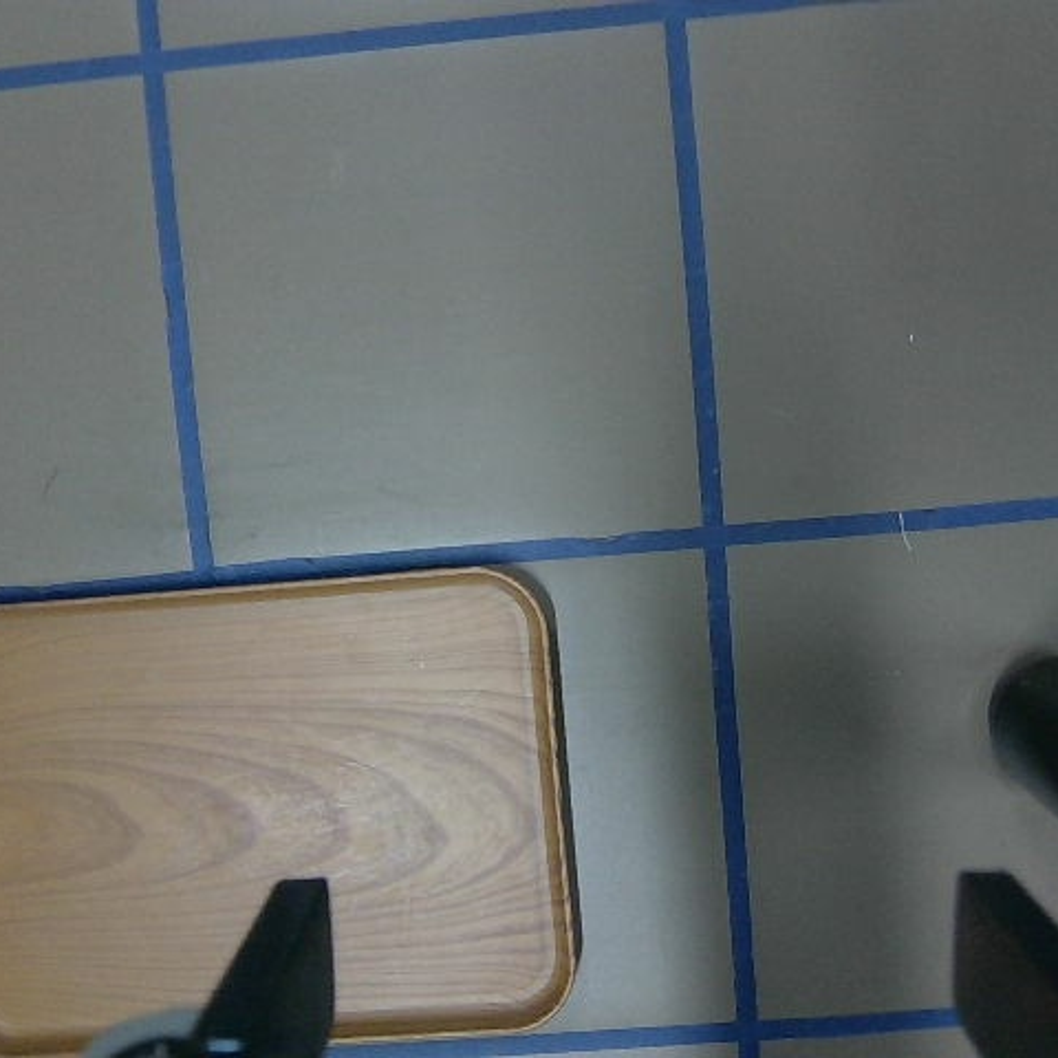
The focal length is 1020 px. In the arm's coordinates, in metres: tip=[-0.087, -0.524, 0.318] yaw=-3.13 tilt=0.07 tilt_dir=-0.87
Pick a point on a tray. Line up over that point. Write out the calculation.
Tray: pixel (133, 761)
Spot straight below the gripper: (614, 616)
Offset right in the image ~ -0.234 m
Offset up in the image ~ -0.068 m
Image right, in the arm's axes = (cos(yaw), sin(yaw)) = (cos(-3.13), sin(-3.13)) = (-1.000, -0.012)
Image up, in the arm's axes = (-sin(yaw), cos(yaw)) = (0.012, -1.000)
Move = offset right * image right + offset up * image up = -0.234 * (-1.000, -0.012) + (-0.068) * (0.012, -1.000) = (0.233, 0.071) m
Goal = tip + move = (-0.087, -0.524) + (0.233, 0.071) = (0.146, -0.453) m
Distance to move = sqrt(0.233**2 + 0.071**2) = 0.244 m
Already lined up (within 0.02 m)? 0.244 >= 0.02, so no
